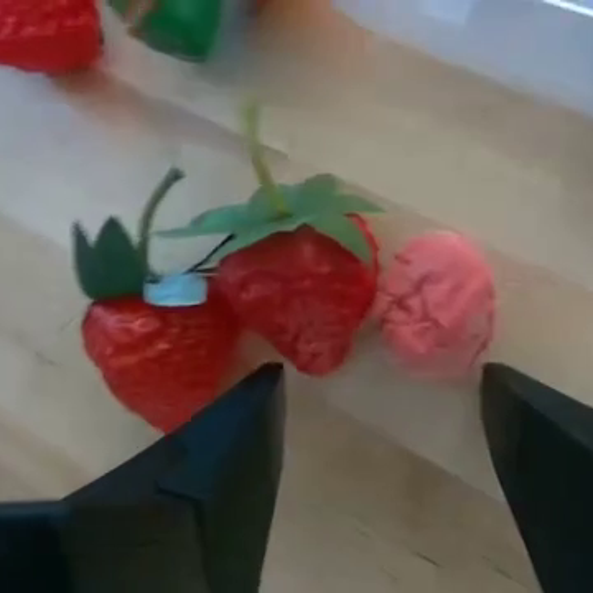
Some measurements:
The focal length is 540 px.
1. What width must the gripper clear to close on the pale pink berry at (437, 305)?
2.4 centimeters
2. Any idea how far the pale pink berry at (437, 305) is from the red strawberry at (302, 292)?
2.6 centimeters
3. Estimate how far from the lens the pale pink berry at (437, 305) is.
10.1 centimeters
